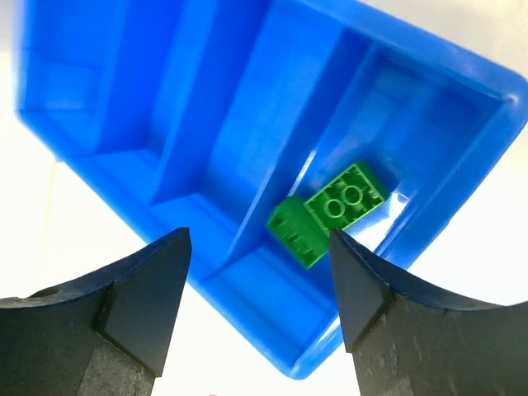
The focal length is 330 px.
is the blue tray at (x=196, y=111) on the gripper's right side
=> No.
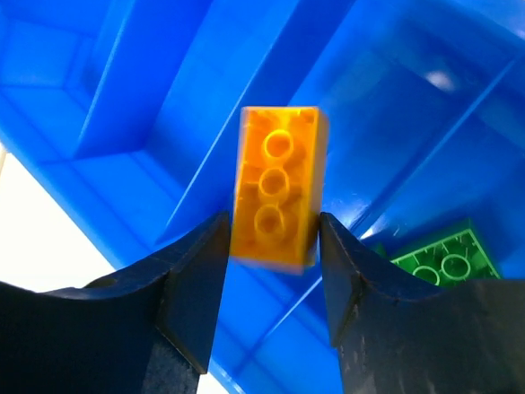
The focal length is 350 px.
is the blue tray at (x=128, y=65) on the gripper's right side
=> No.
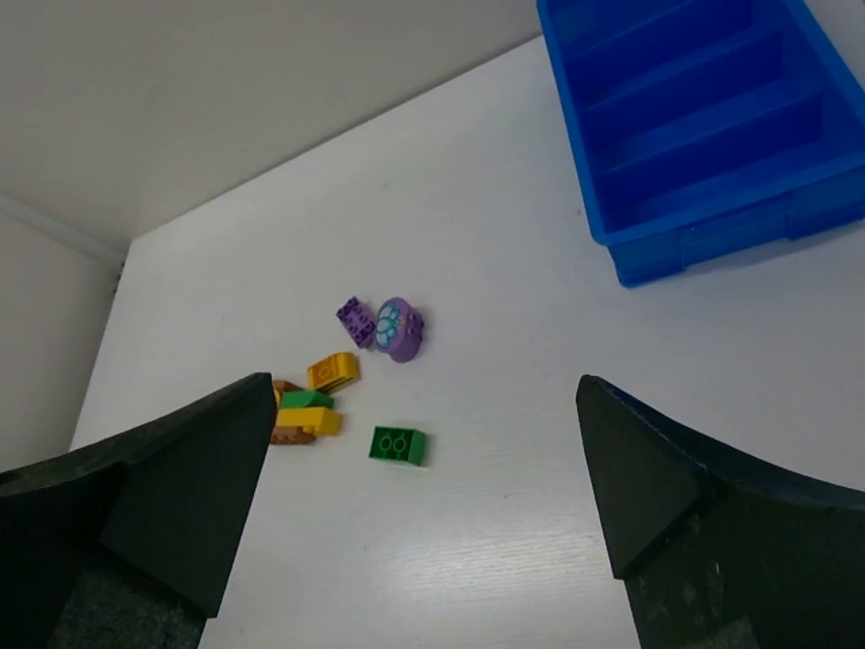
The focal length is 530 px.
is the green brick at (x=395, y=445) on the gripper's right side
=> No.
